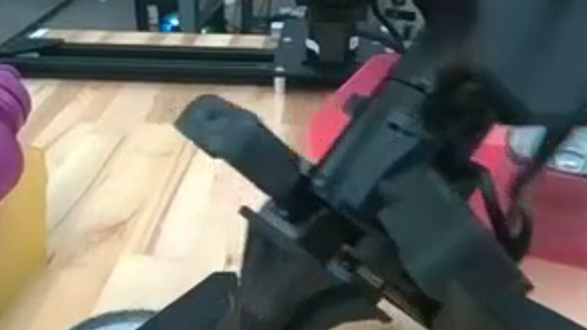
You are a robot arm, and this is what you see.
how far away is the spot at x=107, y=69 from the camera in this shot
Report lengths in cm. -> 73 cm.
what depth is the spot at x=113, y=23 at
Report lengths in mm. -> 3623 mm.
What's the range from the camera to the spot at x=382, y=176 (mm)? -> 285 mm.
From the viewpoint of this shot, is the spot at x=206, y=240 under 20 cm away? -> No.
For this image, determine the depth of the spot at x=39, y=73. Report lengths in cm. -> 74 cm.
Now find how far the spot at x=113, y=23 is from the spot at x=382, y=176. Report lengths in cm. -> 358 cm.
